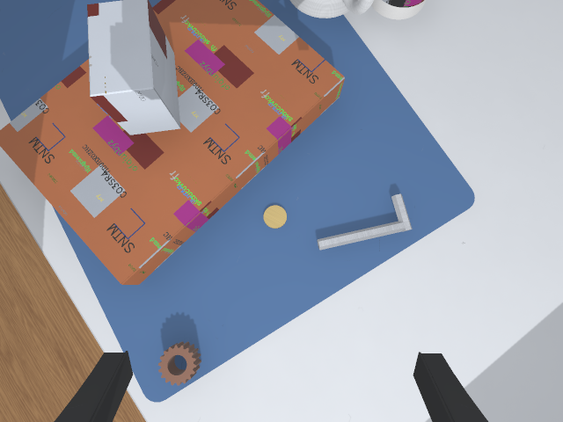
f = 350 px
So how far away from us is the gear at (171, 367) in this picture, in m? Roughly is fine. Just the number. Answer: 0.26
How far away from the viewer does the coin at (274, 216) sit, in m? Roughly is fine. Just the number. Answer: 0.29
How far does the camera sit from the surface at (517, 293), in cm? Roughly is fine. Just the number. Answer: 28
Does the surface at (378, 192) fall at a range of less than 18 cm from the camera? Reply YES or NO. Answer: NO
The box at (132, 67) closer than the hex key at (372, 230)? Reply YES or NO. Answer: YES
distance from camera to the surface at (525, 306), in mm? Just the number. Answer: 280
